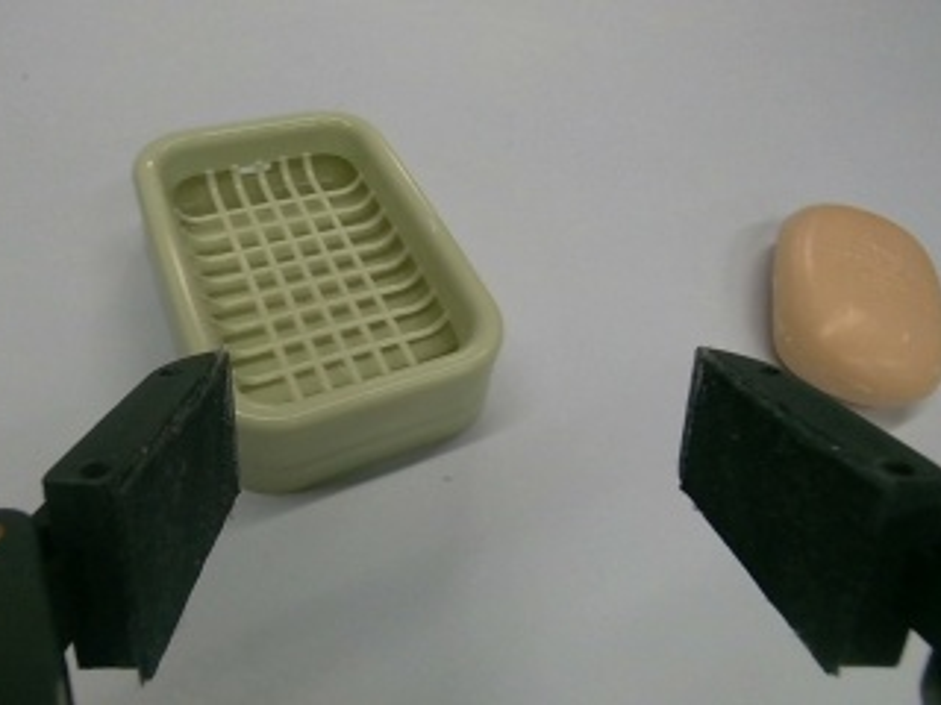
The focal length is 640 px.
[request] In the real world, how wide is the dish at (316, 295) (millimeters)?
[reply] Roughly 84 millimeters.
[request] I want to know how far the dish at (316, 295) is from the camera. Report lengths in millimeters.
[reply] Roughly 193 millimeters.
[request] Between the soap at (863, 301) and the dish at (316, 295), how far is it (millimeters)?
[reply] Roughly 180 millimeters.
